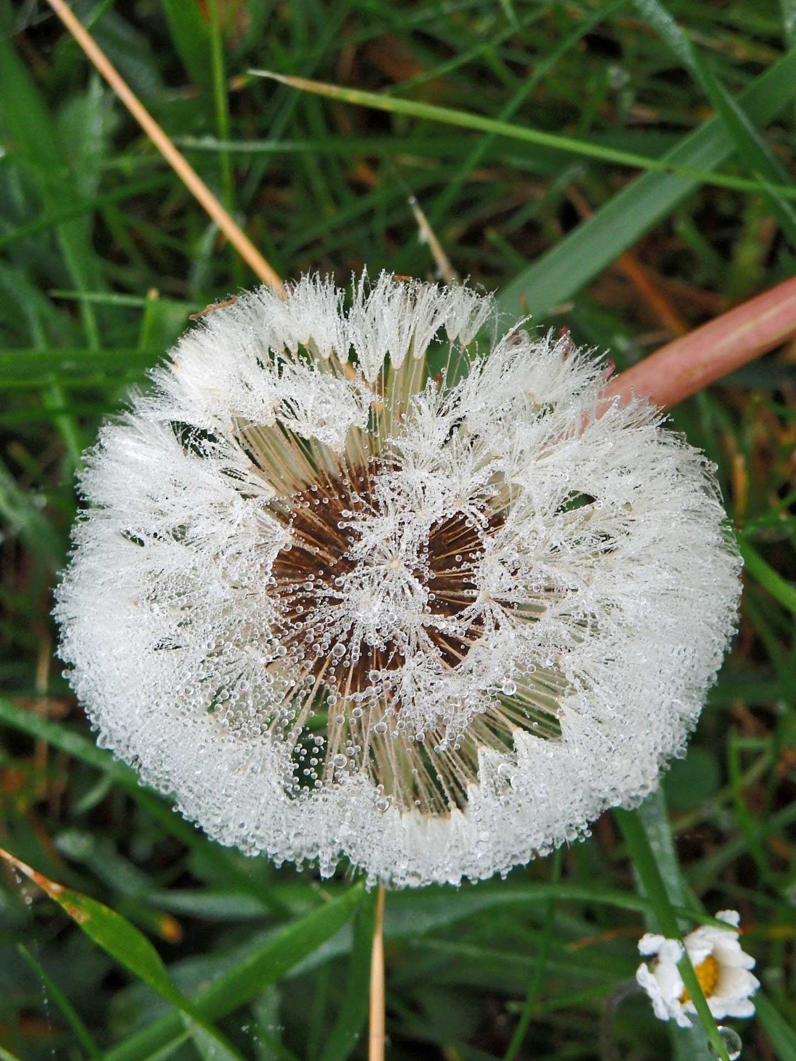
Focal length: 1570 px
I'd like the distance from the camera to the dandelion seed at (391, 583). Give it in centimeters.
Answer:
I'd estimate 9.7cm.
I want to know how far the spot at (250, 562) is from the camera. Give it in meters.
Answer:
Around 0.098m.
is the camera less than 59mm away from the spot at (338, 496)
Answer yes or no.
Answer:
No
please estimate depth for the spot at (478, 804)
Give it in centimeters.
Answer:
Depth: 10.0cm.
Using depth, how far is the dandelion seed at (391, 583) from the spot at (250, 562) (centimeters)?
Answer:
That's roughly 0.9cm.
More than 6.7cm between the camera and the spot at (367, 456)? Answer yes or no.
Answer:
Yes
